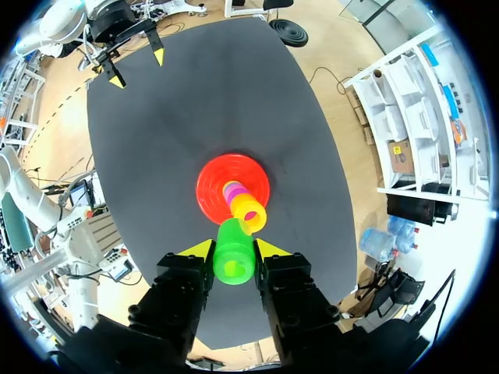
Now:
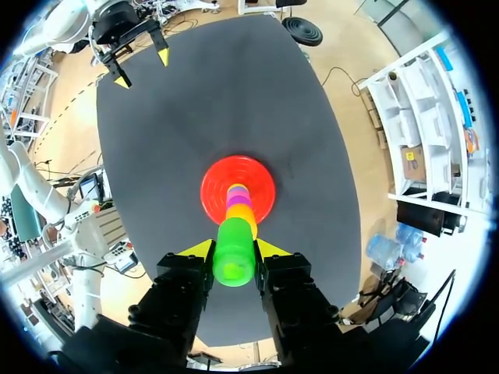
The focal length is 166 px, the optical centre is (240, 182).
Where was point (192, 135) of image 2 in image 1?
[185, 135]
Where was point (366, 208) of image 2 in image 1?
[356, 203]
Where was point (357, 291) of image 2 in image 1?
[355, 283]
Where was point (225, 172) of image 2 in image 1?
[220, 170]
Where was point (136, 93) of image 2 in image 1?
[130, 93]
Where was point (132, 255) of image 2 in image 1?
[127, 262]
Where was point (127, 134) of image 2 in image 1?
[119, 136]
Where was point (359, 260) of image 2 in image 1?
[355, 254]
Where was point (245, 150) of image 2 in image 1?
[239, 148]
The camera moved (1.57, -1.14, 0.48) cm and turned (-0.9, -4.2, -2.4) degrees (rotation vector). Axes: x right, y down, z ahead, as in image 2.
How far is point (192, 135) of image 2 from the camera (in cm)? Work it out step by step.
Match in image 1: (185, 135)
Lens distortion: small
Corrected for the turn = (185, 135) rotated by (0.9, 4.2, 2.4) degrees = (200, 131)
Disparity in x = 200 - 192 = 8 px, too small to triangulate
Depth by eye: about 37.7 cm
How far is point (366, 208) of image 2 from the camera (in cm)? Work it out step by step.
Match in image 1: (356, 203)
Lens distortion: too large to triangulate
Depth by eye: about 120.3 cm
